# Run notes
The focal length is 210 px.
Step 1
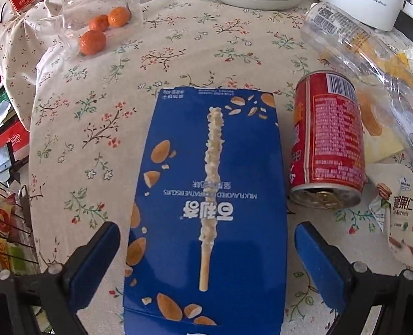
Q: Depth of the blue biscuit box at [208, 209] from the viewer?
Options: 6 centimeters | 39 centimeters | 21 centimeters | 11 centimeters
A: 11 centimeters
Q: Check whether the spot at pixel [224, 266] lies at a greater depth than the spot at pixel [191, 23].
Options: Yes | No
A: No
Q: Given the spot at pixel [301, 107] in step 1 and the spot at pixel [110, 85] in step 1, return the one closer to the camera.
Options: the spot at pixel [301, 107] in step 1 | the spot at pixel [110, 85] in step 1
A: the spot at pixel [301, 107] in step 1
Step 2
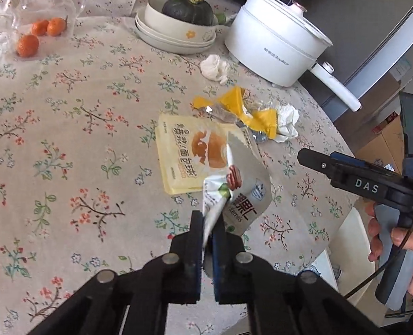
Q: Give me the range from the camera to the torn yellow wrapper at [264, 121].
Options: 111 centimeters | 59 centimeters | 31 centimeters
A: 31 centimeters
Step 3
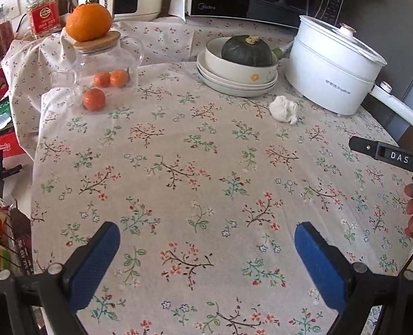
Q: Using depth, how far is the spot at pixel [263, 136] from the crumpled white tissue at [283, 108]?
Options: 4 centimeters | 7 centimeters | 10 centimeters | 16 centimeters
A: 7 centimeters
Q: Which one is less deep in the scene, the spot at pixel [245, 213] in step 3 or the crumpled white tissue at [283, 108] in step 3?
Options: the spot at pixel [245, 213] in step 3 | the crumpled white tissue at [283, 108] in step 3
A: the spot at pixel [245, 213] in step 3
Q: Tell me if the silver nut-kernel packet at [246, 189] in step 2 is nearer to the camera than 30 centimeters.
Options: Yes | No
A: Yes
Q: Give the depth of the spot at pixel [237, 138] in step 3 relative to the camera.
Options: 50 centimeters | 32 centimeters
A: 32 centimeters
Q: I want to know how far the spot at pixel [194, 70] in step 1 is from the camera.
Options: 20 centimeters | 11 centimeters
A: 20 centimeters
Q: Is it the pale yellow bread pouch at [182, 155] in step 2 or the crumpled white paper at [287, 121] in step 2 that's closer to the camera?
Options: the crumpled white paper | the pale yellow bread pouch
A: the pale yellow bread pouch
